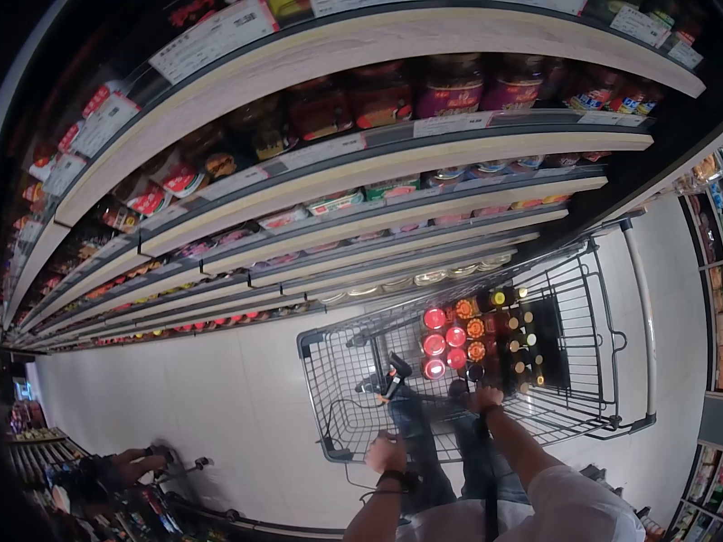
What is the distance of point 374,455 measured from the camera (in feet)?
1.782

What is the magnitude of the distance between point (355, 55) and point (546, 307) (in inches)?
28.89

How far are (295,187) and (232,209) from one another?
8.8 cm

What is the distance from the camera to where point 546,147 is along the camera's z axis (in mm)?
276

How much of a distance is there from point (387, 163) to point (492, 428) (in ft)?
1.908

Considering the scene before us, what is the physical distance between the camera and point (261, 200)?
31.4cm

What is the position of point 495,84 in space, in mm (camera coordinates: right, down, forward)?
(138, -199, 221)

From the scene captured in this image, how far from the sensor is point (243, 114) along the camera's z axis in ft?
0.808

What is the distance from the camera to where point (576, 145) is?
270 mm

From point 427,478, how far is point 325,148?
0.788 metres

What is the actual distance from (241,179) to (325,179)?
10.3 cm

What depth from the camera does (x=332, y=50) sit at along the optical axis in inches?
5.47

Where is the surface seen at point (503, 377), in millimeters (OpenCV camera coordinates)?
(414, 320, 705)

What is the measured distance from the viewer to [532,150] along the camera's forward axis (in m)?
0.283

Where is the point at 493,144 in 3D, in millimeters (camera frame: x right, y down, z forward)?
(153, -151, 278)

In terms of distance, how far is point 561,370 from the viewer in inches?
22.55

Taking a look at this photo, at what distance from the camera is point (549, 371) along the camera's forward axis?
61.5 centimetres

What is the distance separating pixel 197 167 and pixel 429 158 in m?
0.285
